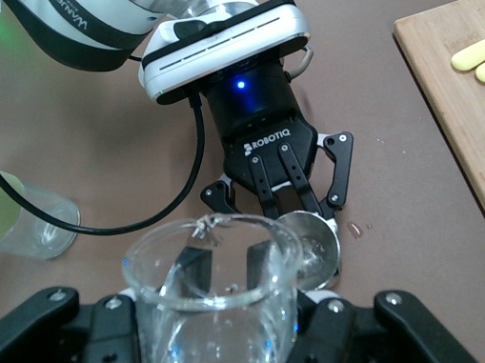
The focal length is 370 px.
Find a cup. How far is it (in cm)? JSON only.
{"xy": [212, 278], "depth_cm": 14.3}
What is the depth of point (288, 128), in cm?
27.5
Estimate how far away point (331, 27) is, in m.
0.456
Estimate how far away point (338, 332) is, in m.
0.097
